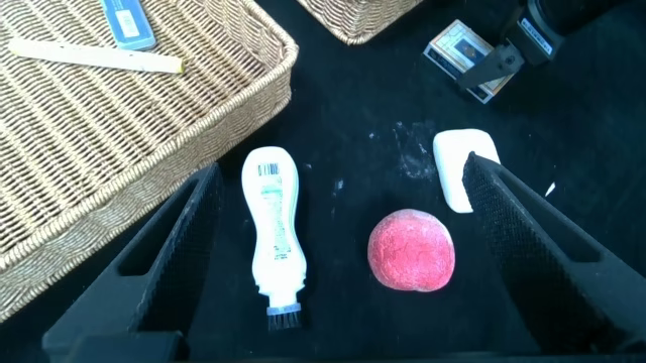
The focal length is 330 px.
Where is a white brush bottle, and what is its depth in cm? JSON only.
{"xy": [273, 227], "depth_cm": 26.0}
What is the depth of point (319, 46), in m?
0.379
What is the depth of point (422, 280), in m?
0.240
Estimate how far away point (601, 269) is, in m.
0.072
